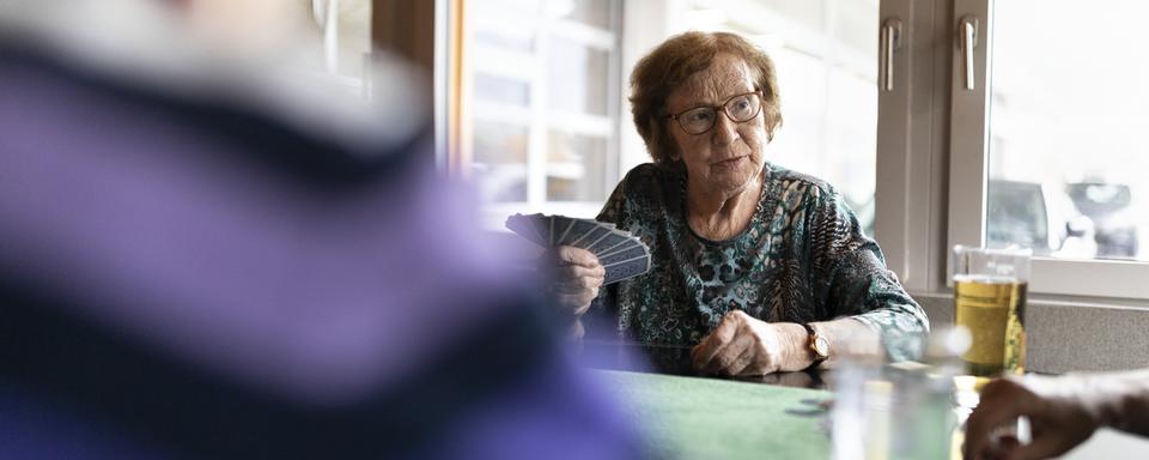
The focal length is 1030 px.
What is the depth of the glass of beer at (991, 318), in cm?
115.9
